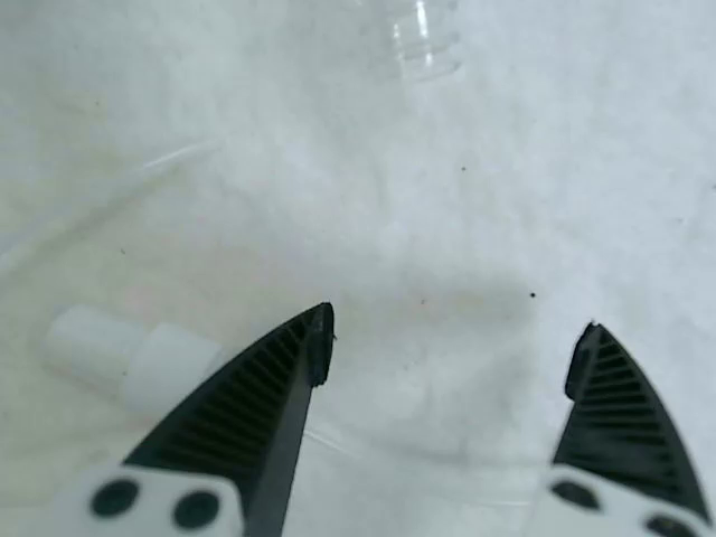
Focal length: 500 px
Tell me how far into the scene the point at (609, 350) sits, measured from the camera. Measure in centimetres. Digits only. 11.2
How far away from the viewer does the point at (62, 292) sit (centimetres)? Digits only. 14.1
Where along the depth axis is the point at (244, 397), counting from the camera (centimetres)? Digits only. 9.7
